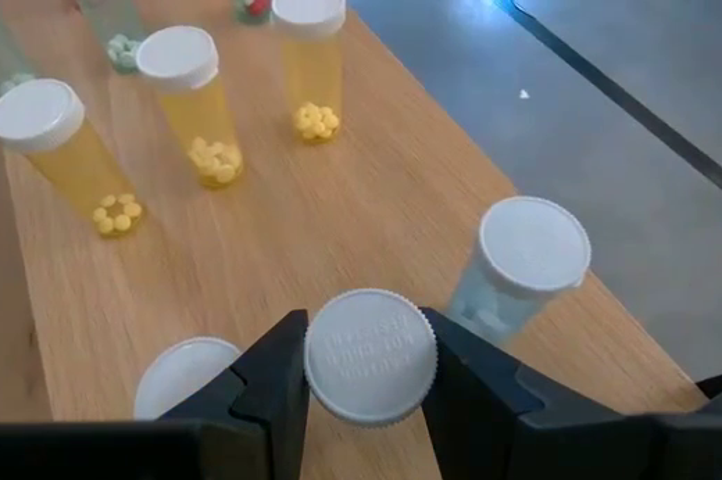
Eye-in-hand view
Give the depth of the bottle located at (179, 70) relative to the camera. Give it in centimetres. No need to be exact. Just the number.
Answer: 14
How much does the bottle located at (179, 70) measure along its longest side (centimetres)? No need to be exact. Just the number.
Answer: 6
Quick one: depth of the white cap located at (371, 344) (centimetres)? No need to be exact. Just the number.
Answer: 9
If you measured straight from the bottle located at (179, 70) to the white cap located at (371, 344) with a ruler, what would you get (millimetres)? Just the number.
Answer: 111
